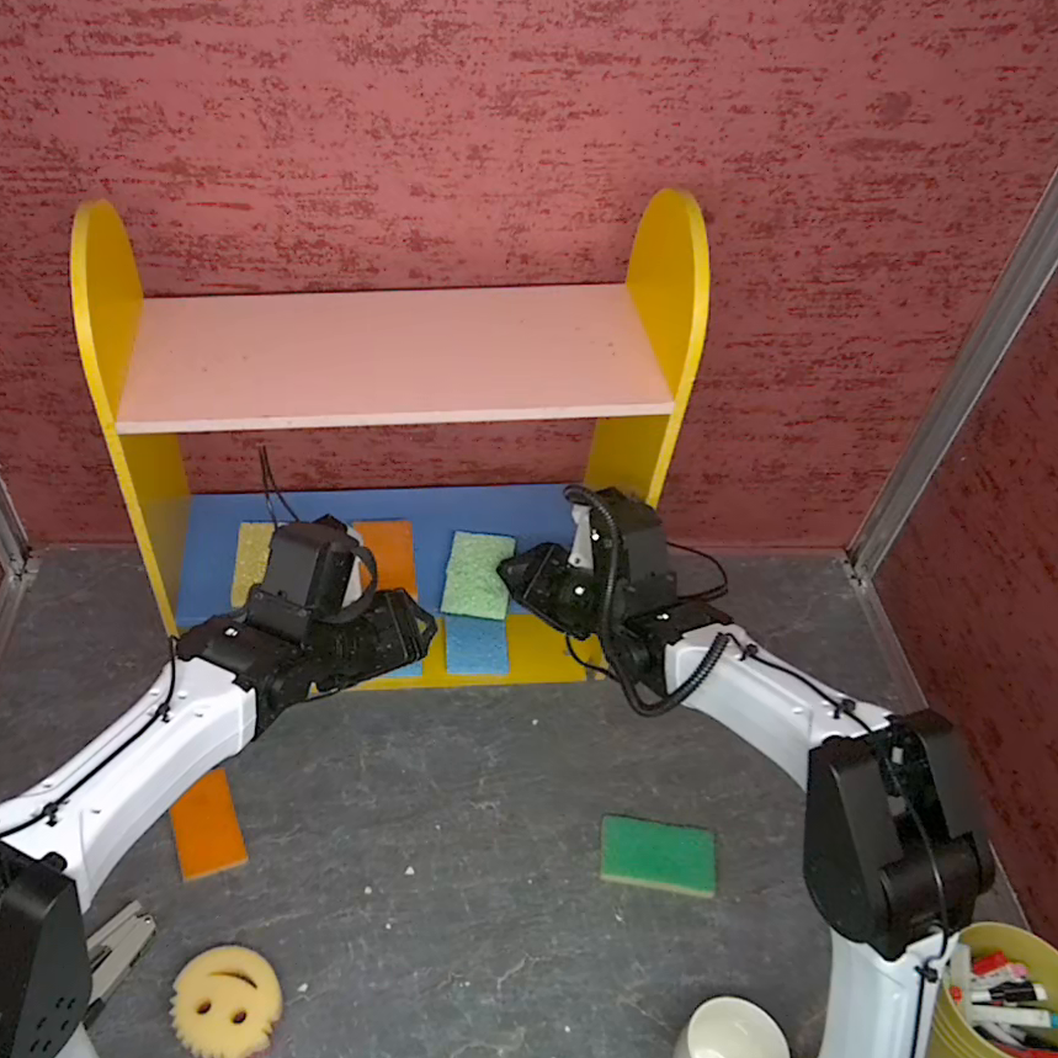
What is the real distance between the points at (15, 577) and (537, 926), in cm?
85.3
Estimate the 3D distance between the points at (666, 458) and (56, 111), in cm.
65.9
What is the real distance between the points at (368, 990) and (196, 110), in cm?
84.8
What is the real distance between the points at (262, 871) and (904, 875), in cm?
61.2
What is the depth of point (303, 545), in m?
0.648
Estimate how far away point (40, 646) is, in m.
1.136
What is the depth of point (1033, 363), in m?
0.961
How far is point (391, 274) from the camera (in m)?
0.950
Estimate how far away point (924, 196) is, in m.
0.901
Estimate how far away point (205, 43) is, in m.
0.789
